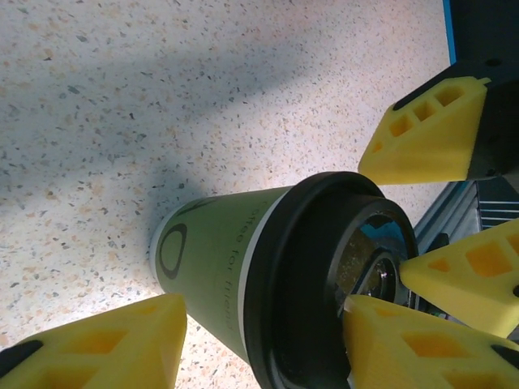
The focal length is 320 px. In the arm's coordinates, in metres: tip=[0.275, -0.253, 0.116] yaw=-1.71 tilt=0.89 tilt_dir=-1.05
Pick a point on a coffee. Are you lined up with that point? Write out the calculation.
Coffee: pixel (218, 260)
Spot straight below the gripper: (263, 309)
Offset right in the image ≈ 0.001 m
Offset up in the image ≈ 0.011 m
Image right, in the arm's axes = (cos(yaw), sin(yaw)) = (cos(-1.71), sin(-1.71)) = (-0.139, -0.990)
Image up, in the arm's axes = (-sin(yaw), cos(yaw)) = (0.990, -0.139)
Move = offset right × image right + offset up × image up = 0.001 × (-0.139, -0.990) + 0.011 × (0.990, -0.139) = (0.011, -0.003) m
New position = tip + move = (0.275, -0.253) + (0.011, -0.003) = (0.286, -0.256) m
Distance to move = √(0.011² + (-0.003)²) = 0.011 m
Lined up (within 0.02 m)? 0.011 < 0.02, so yes
